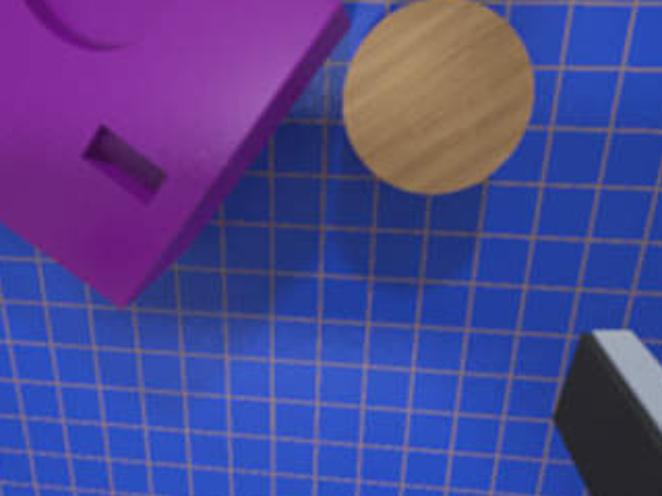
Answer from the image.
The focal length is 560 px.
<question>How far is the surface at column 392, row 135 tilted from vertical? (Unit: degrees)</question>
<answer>90</answer>
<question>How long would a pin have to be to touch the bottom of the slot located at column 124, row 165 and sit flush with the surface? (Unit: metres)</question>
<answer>0.007</answer>
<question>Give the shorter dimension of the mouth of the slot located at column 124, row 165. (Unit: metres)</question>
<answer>0.008</answer>
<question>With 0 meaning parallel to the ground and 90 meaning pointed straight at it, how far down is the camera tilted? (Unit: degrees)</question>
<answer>73</answer>
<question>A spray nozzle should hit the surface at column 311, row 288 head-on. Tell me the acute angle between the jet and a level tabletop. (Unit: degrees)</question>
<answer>90</answer>
